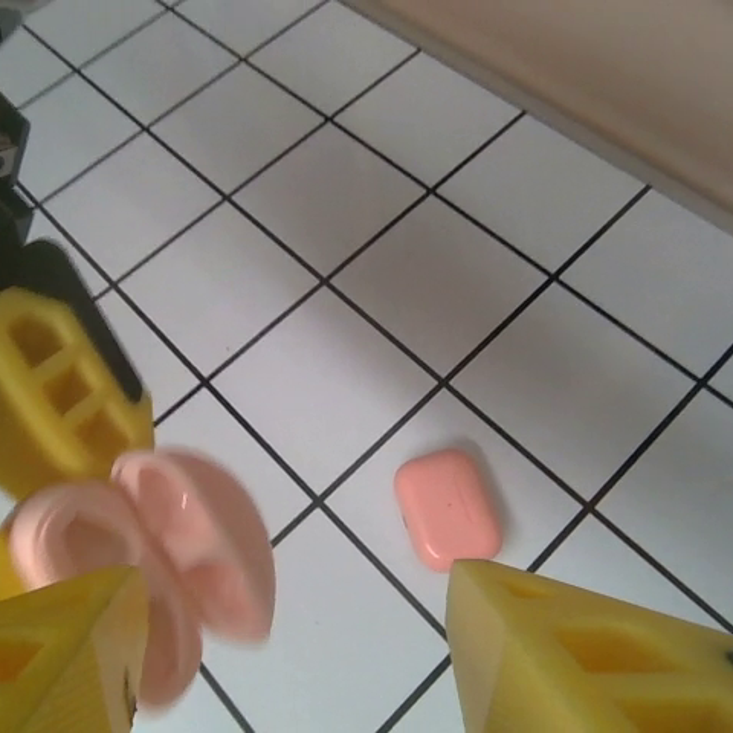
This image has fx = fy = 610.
sideways move needed to align with the closed salmon case at pixel (448, 510)? Report lengths in cm. Use a full sentence. Lining my fingers up with the closed salmon case at pixel (448, 510) takes a sideways move of 8.0 cm right.
What's the approach-axis offset to the closed salmon case at pixel (448, 510) from the fingertips? Report lengths in cm. Use a full sentence. Looking down the gripper's axis, the fingertips are behind the closed salmon case at pixel (448, 510) by 17.1 cm.
